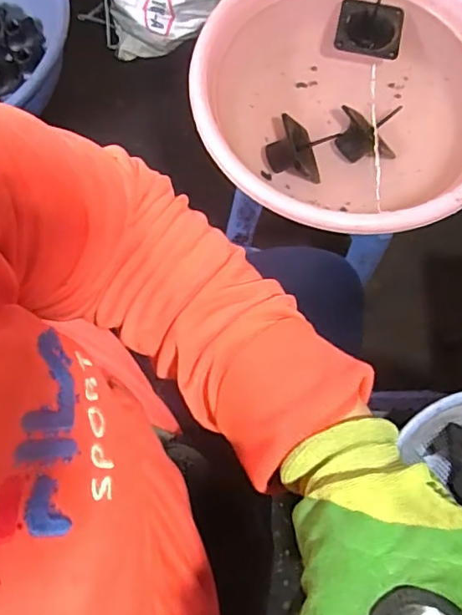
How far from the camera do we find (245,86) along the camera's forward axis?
2.649ft

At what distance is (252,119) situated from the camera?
2.606 feet

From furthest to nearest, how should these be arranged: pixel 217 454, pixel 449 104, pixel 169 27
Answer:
pixel 169 27
pixel 449 104
pixel 217 454

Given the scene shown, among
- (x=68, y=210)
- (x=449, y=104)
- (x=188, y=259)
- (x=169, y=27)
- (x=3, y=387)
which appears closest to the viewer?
(x=3, y=387)

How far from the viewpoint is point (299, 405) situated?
25.6 cm

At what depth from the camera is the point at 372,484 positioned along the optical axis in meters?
0.23

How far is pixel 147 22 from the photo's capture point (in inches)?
49.78

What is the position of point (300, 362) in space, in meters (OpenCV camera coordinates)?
(0.034, 0.026, 0.268)

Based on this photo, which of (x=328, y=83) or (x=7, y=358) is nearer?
(x=7, y=358)

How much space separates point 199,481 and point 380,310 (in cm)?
97.7

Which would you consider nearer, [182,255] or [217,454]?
[182,255]

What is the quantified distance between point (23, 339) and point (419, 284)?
120.2 cm

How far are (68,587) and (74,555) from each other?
1.0 centimetres

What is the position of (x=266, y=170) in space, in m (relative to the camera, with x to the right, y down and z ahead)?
(0.051, -0.198, 0.774)

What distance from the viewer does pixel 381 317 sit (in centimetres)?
127.2

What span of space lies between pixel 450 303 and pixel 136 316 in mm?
1060

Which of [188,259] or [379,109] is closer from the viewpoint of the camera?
[188,259]

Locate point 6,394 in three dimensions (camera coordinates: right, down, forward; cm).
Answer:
(-7.5, 2.9, 18.6)

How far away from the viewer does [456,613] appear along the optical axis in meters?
0.20

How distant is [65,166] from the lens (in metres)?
0.27

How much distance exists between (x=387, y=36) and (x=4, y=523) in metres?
0.80

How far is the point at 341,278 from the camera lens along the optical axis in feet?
2.03

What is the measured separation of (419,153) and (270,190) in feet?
0.83
